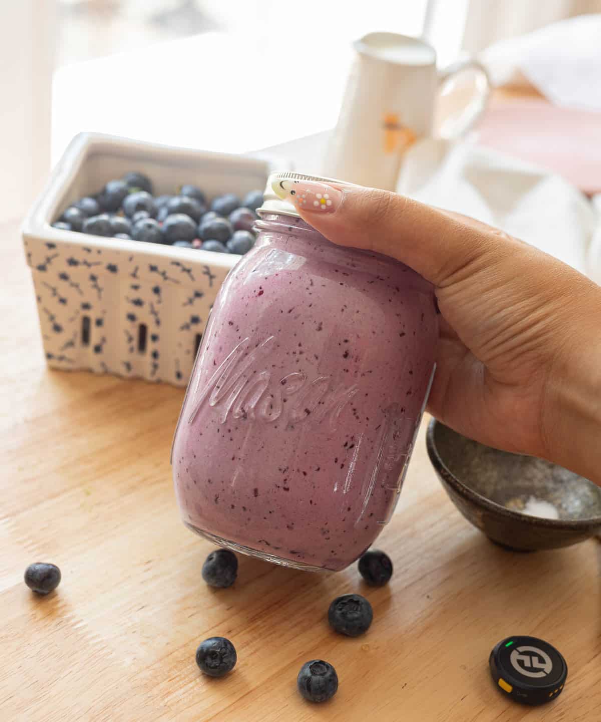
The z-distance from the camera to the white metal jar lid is 47cm.
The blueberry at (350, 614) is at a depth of 49cm.
